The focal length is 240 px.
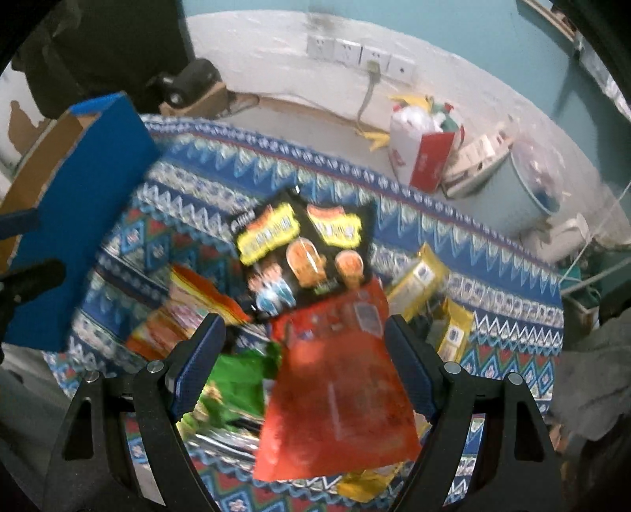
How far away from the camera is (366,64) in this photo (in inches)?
21.53

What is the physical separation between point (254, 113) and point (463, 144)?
766mm

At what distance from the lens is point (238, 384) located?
6.06 inches

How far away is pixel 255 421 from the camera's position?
0.552 feet

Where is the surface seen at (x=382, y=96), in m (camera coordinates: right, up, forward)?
(0.248, 0.509, 0.631)

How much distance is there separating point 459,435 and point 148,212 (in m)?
0.30

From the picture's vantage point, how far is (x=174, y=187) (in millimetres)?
245

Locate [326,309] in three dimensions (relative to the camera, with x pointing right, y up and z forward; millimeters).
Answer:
(16, -41, 180)

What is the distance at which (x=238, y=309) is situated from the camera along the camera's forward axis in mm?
192

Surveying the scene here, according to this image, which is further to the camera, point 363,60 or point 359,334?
point 363,60

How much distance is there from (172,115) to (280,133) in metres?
0.44

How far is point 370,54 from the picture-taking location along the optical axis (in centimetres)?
51.0

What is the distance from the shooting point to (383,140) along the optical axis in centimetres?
75.5

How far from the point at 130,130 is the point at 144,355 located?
24.6 cm

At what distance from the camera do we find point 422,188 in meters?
0.66

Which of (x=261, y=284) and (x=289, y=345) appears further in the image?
(x=261, y=284)

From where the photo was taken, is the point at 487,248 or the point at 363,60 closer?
the point at 487,248

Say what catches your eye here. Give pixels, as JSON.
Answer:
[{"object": "red packet", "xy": [339, 394]}]
